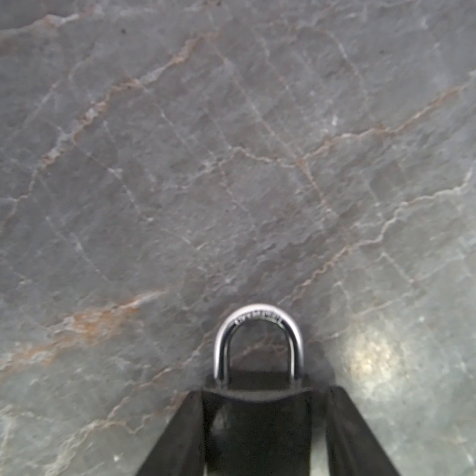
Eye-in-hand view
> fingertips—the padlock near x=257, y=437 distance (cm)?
1.1
